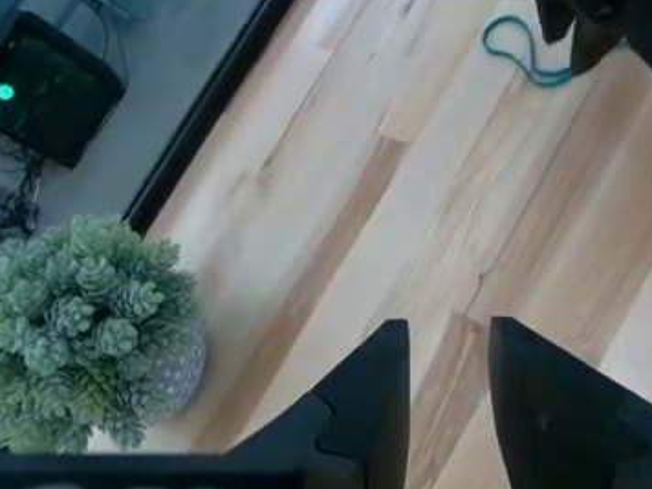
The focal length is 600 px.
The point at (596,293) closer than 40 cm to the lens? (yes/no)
Yes.

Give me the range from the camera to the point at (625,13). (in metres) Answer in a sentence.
The point at (625,13) sits 0.208 m from the camera.

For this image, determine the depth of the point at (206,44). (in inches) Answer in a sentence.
The point at (206,44) is at a depth of 99.4 in.

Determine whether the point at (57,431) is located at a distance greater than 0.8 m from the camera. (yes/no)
No.

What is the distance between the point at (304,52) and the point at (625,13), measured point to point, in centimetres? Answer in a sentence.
The Euclidean distance from the point at (304,52) to the point at (625,13) measures 34.0 cm.

